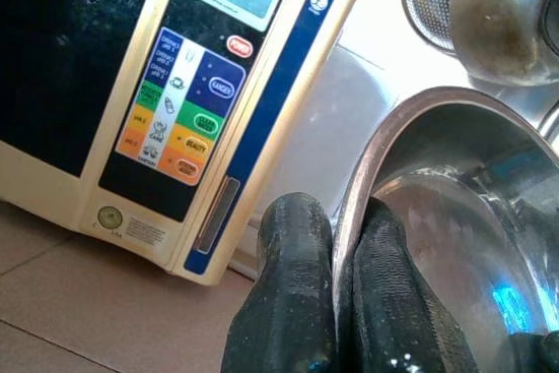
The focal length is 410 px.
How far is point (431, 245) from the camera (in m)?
0.156
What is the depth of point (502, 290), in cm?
17.6
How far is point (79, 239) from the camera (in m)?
0.361
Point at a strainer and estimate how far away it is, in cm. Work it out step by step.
Pixel: (430, 3)
Opposite edges: (406, 7), (449, 8)
Size in pixels = sqrt((449 - 406)^2 + (8 - 7)^2) = 43 px
Actual size ≈ 4.7 cm
Depth = focal length * actual size / size in pixels = 410 * 4.7 / 43 = 44.8 cm
